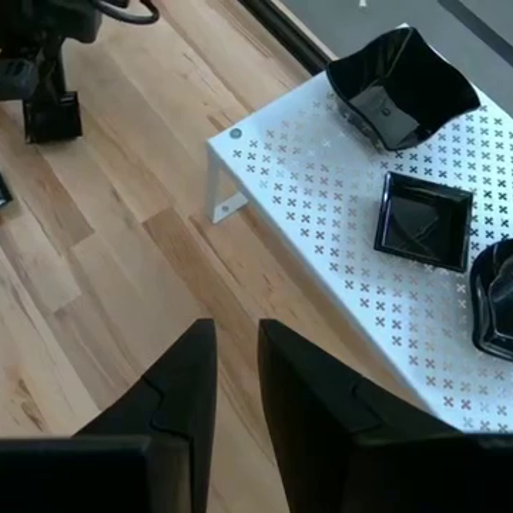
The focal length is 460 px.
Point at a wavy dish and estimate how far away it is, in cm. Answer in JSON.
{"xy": [401, 86], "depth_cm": 36.4}
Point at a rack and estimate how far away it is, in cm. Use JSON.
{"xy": [332, 215], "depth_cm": 34.2}
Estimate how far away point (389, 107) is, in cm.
36.6
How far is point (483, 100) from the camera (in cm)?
38.1
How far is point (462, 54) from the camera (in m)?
1.65
